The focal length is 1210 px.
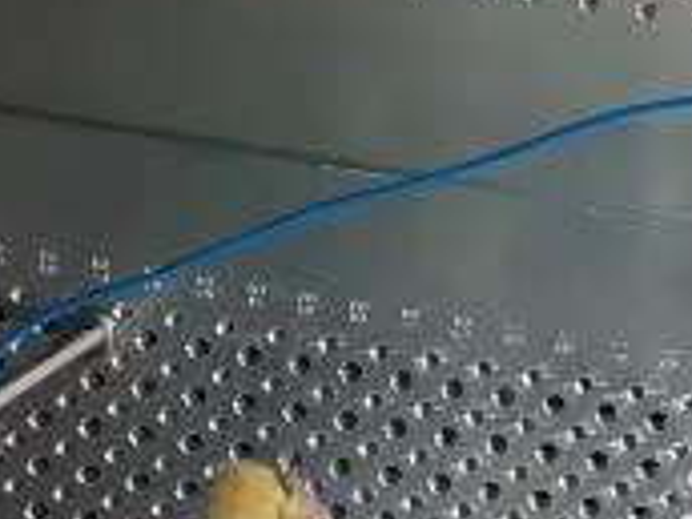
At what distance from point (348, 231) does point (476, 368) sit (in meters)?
0.071

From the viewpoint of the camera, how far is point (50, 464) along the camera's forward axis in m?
0.504

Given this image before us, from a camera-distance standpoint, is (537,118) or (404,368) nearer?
(537,118)

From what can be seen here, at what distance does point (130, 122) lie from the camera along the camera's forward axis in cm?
46.6

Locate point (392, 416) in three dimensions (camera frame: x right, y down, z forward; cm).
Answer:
(1.8, 6.1, 47.0)

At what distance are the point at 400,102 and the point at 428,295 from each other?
0.237 ft

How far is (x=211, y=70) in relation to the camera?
1.495 ft

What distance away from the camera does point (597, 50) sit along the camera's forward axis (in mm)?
424

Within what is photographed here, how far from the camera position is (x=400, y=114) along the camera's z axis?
1.457 ft

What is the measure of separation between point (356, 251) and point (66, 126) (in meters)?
0.116

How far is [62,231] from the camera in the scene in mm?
481

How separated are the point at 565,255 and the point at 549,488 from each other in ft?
0.308

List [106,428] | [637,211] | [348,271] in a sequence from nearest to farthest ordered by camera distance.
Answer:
[637,211], [348,271], [106,428]

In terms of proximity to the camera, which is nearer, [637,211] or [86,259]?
[637,211]

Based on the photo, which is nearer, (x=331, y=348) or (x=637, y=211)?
(x=637, y=211)

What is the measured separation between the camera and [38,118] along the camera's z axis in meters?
0.474

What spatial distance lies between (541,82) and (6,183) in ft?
0.671

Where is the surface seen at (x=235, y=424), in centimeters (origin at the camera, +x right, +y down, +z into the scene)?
(-4.3, 6.5, 48.4)

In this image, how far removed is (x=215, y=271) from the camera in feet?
1.549

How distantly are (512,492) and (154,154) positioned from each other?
187 mm

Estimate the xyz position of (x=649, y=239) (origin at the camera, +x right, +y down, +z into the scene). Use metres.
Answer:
(0.111, -0.008, 0.434)

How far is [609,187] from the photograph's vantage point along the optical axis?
434 millimetres

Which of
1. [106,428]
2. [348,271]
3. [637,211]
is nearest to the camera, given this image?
[637,211]
